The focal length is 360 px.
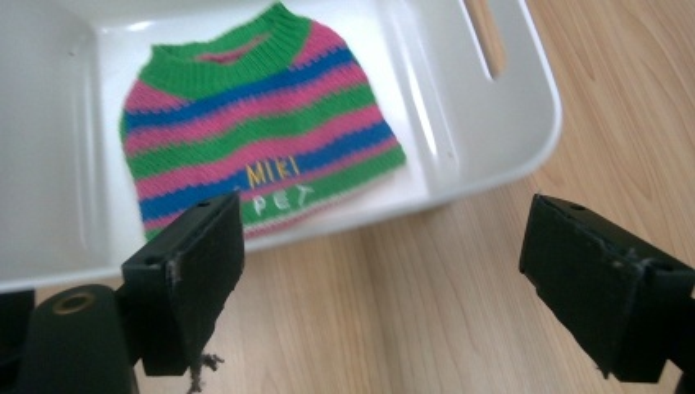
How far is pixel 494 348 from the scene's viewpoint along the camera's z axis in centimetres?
22.6

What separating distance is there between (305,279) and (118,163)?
14.6 cm

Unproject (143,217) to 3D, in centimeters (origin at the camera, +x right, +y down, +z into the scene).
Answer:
(-12.8, 1.3, 22.2)

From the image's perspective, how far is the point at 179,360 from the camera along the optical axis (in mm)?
68

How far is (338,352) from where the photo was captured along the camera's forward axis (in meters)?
0.219

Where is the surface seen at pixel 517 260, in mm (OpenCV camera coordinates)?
(115, 43, 240)

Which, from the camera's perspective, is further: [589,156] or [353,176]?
[589,156]

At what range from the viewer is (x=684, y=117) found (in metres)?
0.276

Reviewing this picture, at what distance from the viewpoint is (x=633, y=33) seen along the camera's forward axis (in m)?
0.291

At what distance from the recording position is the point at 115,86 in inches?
9.70

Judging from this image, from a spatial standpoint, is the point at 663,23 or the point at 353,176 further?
the point at 663,23

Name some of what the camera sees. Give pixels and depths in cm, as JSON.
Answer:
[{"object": "sweater", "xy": [263, 123], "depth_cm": 23.3}]

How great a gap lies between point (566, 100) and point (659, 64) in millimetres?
91

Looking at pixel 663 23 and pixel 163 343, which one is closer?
pixel 163 343

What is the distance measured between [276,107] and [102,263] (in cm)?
14.6

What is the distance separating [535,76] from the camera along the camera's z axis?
17.7 cm

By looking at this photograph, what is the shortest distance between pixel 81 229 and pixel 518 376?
0.946 ft

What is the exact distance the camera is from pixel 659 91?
0.280 m
